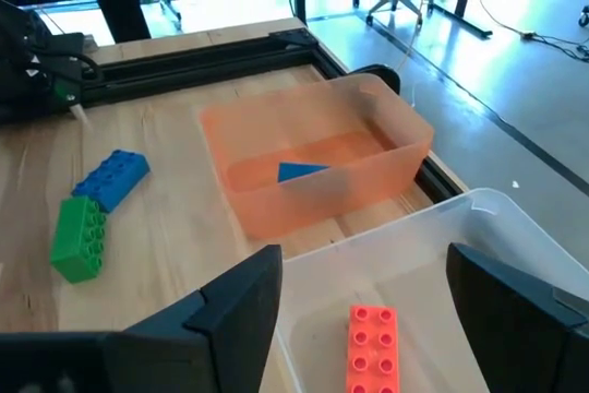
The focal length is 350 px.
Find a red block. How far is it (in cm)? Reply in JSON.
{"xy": [369, 341], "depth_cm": 22.7}
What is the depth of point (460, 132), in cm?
188.1
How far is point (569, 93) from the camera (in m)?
2.204
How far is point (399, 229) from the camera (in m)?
0.243
